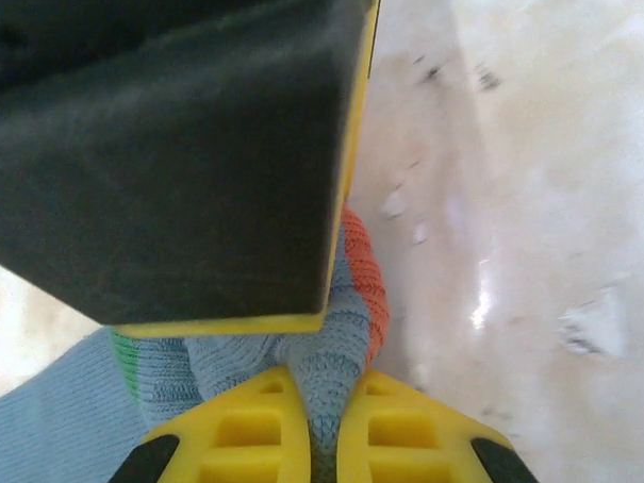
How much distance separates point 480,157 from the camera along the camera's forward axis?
0.114 m

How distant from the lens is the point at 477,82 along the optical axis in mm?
120

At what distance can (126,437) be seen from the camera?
0.135 meters

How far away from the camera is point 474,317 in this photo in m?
0.105

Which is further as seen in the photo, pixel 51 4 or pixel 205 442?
pixel 205 442

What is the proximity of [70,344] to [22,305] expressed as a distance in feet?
0.124

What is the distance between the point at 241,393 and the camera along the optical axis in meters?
0.078

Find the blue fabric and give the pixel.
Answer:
(327, 381)

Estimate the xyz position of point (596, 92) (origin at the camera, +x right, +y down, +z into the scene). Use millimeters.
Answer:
(70, -38, 106)

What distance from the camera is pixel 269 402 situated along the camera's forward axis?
0.243ft

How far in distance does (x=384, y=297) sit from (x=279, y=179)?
6.7 cm

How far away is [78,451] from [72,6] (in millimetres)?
154

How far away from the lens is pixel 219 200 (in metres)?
0.043

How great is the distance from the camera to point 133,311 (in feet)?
0.202

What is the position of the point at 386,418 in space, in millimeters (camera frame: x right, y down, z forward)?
(11, 30, 71)

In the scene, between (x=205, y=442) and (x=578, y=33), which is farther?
(x=578, y=33)

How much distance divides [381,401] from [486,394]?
0.039 meters
